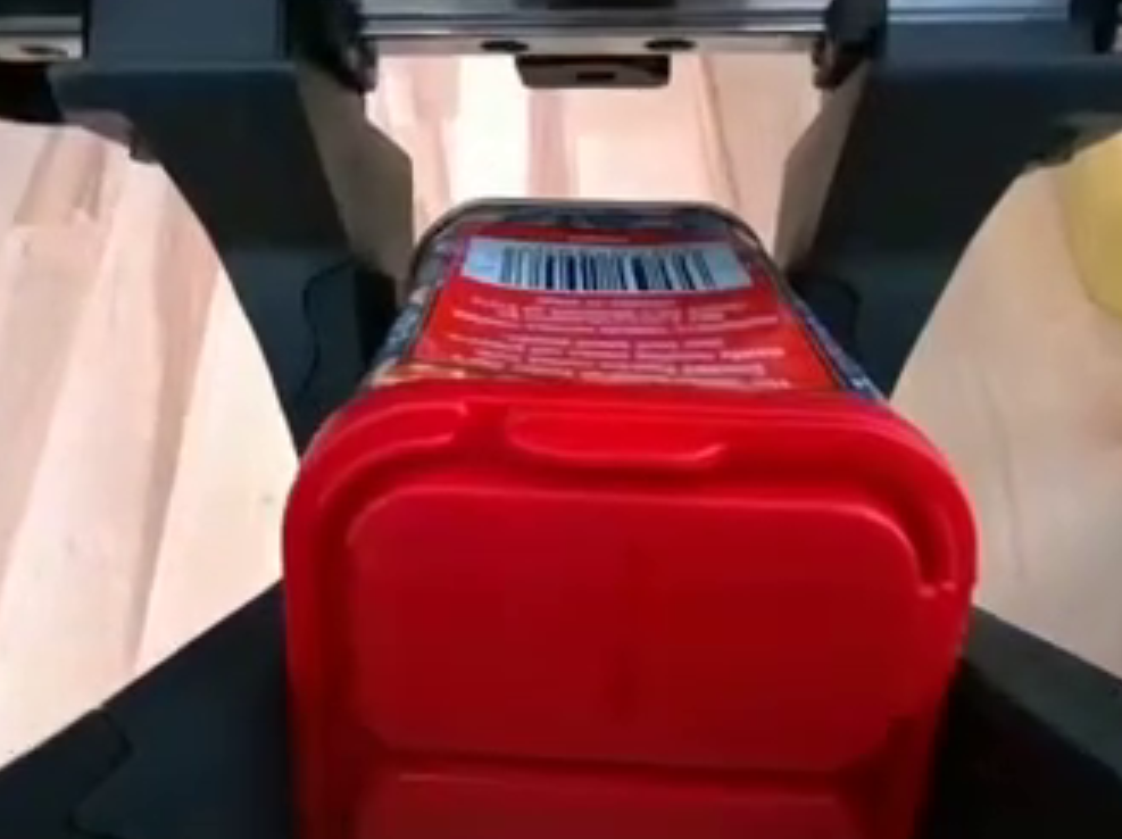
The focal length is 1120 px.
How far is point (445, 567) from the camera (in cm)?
7.7
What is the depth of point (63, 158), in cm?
45.7
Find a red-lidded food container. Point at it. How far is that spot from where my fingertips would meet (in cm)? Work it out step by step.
Where the fingertips would meet: pixel (605, 626), depth ≈ 10.9 cm
Red-lidded food container: pixel (629, 526), depth ≈ 7.5 cm
Forward = object depth - fingertip depth = 7.5 - 10.9 = -3.4 cm
Right of the fingertips ≈ -0.2 cm
Down from the fingertips ≈ -1.2 cm
Distance = √(forward² + right² + down²) = √((-3.4)² + (-0.2)² + (-1.2)²) = 3.6 cm
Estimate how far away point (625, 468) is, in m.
0.075
